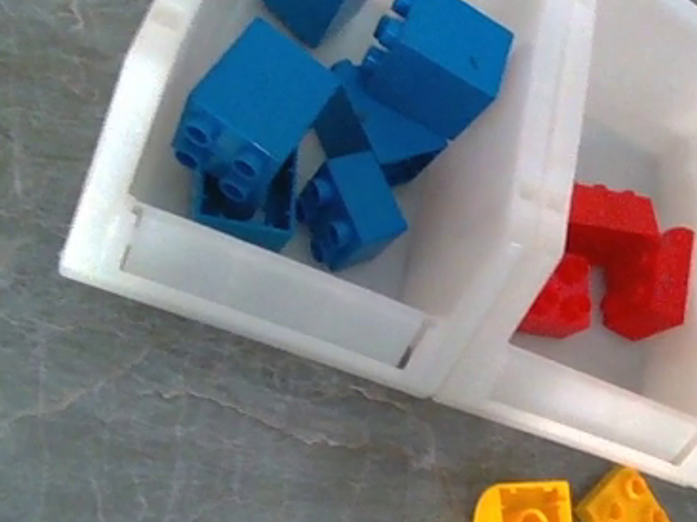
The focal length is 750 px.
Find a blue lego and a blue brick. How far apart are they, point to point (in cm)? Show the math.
Blue lego: at (435, 71), depth: about 25.0 cm
Blue brick: at (349, 210), depth: about 25.1 cm
Difference across the image: about 5.5 cm
Depth difference = 25.1 - 25.0 = 0.1 cm
Straight-line distance = sqrt(difference across the image^2 + depth difference^2) = sqrt(5.5^2 + 0.1^2) = 5.5 cm
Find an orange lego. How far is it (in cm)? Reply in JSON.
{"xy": [619, 511], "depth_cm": 29.9}
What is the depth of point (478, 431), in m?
0.29
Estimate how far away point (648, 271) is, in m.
0.32
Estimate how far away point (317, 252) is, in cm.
26.8
